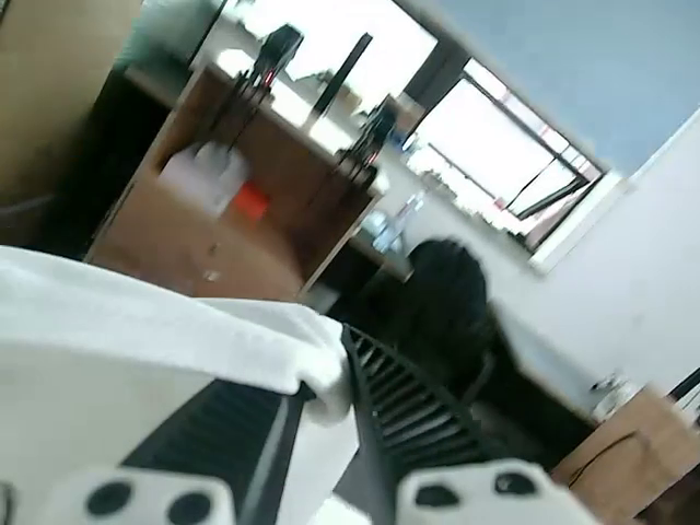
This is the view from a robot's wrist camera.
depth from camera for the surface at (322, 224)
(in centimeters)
202.0 centimeters
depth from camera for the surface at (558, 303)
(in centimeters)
299.0 centimeters
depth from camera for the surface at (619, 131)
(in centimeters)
260.8 centimeters
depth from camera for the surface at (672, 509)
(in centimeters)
165.1 centimeters
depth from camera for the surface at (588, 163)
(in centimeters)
272.8 centimeters
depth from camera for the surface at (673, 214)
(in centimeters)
277.1 centimeters
